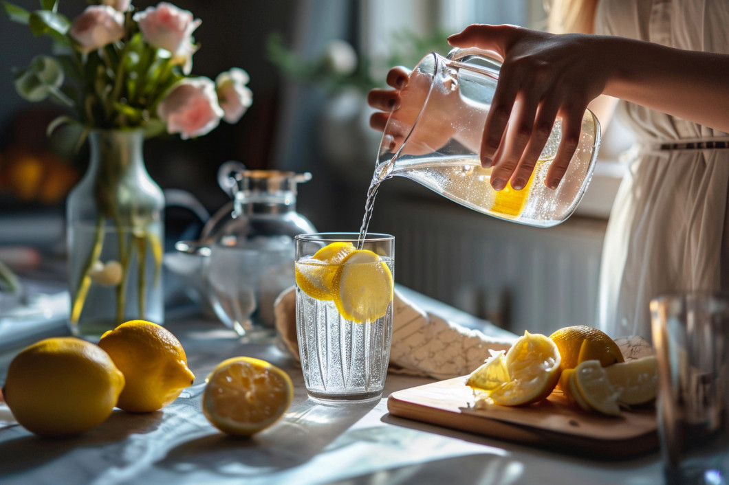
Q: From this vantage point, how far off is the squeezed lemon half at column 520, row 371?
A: 895 millimetres.
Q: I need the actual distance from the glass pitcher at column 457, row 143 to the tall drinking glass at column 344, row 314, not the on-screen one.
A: 191 millimetres.
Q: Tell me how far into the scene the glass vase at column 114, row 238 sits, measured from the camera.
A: 1298 millimetres.
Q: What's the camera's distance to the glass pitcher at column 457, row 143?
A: 988 millimetres.
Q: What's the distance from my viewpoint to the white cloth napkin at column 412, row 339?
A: 1052 millimetres.
